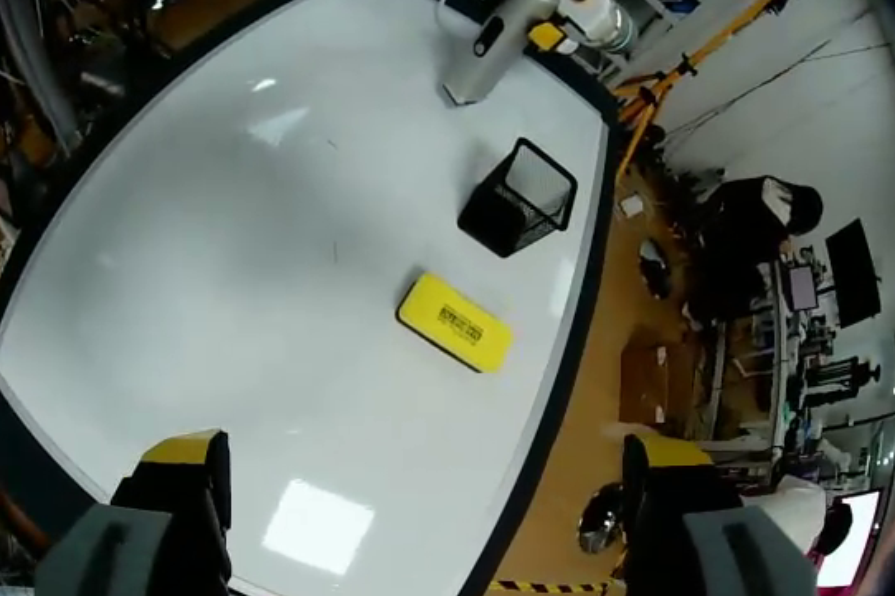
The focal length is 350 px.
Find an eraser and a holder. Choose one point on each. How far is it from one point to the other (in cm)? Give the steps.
Eraser: pixel (454, 321), depth: about 31.9 cm
Holder: pixel (517, 200), depth: about 29.7 cm
Gap in the image plane: about 12.2 cm
Depth gap = 31.9 - 29.7 = 2.2 cm
Straight-line distance = sqrt(gap in the image plane^2 + depth gap^2) = sqrt(12.2^2 + 2.2^2) = 12.4 cm
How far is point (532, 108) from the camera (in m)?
0.489
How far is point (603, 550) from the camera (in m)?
1.193
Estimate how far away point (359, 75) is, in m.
0.385
